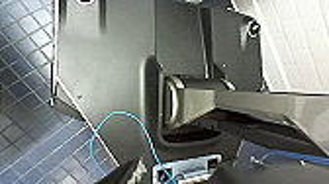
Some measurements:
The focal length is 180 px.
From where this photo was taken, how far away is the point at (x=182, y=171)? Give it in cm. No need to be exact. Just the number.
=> 47
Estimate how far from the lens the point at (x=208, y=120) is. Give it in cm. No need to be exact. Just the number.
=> 32
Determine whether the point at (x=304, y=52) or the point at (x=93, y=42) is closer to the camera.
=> point at (x=93, y=42)
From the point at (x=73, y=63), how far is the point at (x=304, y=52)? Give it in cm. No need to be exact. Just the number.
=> 100
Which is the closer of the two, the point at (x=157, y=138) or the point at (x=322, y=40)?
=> point at (x=157, y=138)
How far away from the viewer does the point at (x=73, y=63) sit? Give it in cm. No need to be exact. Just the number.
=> 38
